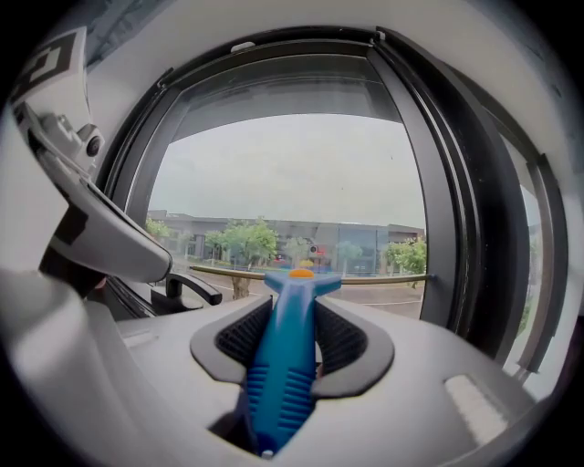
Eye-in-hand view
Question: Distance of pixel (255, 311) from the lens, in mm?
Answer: 76 mm

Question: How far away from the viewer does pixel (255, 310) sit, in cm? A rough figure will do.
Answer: 8 cm

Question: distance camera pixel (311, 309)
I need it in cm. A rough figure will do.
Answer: 9 cm

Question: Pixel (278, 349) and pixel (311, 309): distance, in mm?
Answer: 36 mm

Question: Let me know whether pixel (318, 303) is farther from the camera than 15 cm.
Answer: No

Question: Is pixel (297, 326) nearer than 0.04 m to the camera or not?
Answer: No

